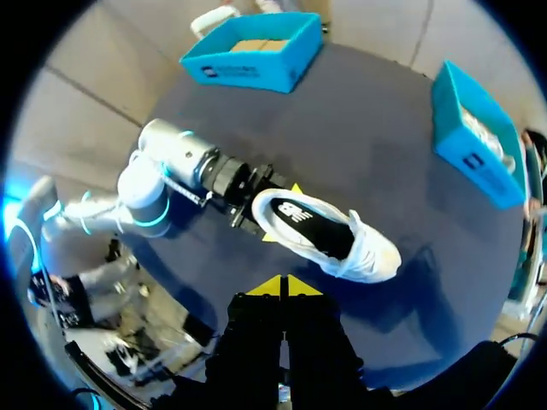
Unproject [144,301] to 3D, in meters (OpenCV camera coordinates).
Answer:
(-1.468, 0.962, 1.266)

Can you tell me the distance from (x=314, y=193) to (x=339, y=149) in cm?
11.7

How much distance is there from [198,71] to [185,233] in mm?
505

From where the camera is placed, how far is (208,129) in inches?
17.22

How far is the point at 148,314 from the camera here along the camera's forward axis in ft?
4.08

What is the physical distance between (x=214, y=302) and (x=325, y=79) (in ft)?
2.16

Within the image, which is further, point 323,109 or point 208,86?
point 208,86

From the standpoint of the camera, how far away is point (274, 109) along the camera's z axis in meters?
0.41

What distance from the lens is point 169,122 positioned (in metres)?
0.48

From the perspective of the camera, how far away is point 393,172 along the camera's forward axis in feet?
1.12

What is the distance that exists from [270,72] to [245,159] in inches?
9.18

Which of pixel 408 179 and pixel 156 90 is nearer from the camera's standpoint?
pixel 408 179

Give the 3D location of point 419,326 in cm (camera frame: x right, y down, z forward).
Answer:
(33.0, 28.7, 27.7)

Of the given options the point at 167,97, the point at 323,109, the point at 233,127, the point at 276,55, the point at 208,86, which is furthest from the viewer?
the point at 167,97

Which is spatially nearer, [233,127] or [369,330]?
[369,330]

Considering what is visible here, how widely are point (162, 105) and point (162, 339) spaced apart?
2060 millimetres

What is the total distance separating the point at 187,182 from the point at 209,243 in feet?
0.52

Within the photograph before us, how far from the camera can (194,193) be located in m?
0.41

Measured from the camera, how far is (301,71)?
39.7 cm

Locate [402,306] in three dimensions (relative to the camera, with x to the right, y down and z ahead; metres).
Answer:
(0.263, 0.216, 0.298)

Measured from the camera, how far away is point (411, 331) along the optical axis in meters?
0.28

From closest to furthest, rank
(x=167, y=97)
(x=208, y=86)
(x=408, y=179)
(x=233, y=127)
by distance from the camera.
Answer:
(x=408, y=179), (x=233, y=127), (x=208, y=86), (x=167, y=97)

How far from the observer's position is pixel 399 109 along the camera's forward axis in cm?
35.4
